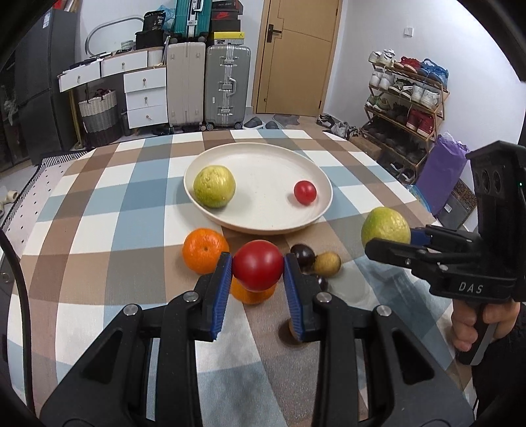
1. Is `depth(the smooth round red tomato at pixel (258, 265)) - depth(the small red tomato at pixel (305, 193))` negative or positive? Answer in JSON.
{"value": "negative"}
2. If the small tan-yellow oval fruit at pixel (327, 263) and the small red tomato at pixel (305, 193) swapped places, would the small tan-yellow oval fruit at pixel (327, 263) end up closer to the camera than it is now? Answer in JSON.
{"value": "no"}
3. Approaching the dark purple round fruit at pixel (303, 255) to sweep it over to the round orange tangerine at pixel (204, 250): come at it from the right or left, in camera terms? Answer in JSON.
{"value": "right"}
